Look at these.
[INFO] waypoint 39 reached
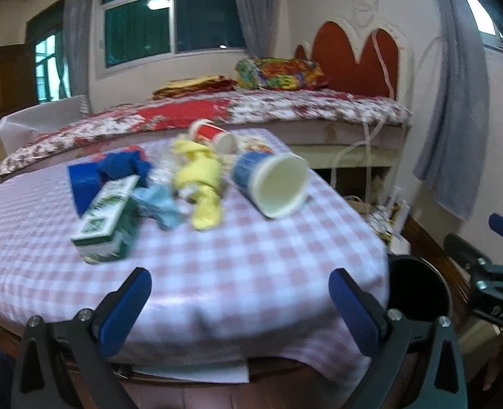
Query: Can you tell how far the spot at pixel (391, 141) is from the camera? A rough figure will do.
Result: 79 centimeters.
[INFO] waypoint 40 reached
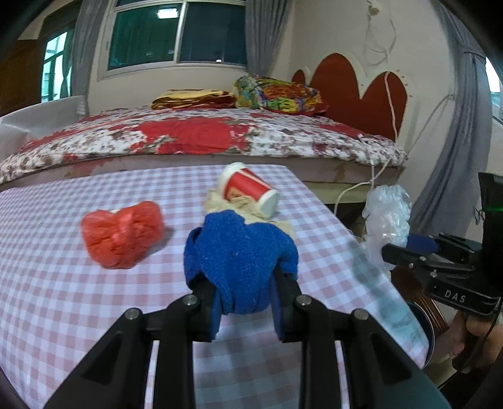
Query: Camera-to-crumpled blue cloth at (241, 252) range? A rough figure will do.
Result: 10 centimeters.
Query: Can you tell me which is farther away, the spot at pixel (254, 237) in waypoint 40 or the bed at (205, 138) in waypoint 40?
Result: The bed at (205, 138) in waypoint 40.
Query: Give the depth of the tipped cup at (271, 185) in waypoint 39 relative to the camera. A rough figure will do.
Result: 22 centimeters.
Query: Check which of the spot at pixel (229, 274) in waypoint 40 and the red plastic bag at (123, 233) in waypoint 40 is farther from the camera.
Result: The red plastic bag at (123, 233) in waypoint 40.
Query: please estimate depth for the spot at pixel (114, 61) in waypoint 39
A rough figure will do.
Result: 152 centimeters.
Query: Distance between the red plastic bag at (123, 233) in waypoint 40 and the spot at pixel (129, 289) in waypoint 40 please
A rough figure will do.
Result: 6 centimeters.
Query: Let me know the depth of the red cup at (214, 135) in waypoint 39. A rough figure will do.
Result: 37 centimeters.
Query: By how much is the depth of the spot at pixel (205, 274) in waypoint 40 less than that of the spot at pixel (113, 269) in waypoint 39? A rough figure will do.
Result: 8 centimeters.
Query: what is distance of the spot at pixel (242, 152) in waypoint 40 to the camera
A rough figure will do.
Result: 49 centimeters.
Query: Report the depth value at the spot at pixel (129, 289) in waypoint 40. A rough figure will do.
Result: 17 centimeters.
